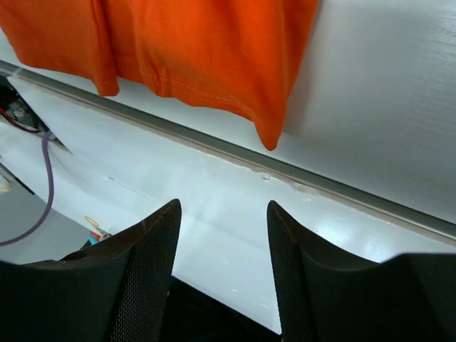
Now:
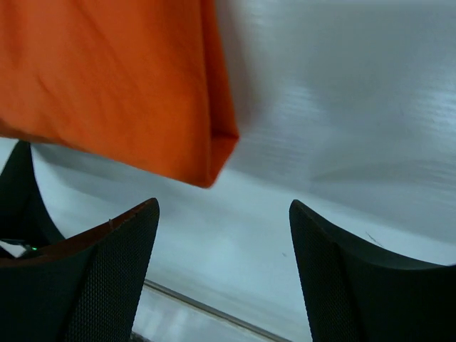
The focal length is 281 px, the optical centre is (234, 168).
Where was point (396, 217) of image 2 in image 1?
out of view
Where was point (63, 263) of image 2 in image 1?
on the gripper
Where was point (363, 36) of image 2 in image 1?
out of view
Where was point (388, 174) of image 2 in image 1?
out of view
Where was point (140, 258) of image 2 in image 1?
on the gripper
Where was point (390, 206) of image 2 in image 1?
out of view
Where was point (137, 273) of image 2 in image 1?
on the gripper
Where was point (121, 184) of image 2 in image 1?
out of view
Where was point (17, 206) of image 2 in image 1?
out of view
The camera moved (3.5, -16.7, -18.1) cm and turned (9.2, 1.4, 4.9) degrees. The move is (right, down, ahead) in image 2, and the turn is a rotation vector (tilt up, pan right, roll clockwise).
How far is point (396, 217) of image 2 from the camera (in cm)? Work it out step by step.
Same point in image 1: out of view, so can't triangulate
Depth by eye ≈ 14.8 cm
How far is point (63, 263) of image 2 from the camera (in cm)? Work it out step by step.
Same point in image 1: it moves with the camera, so can't triangulate
Depth by eye ≈ 6.8 cm
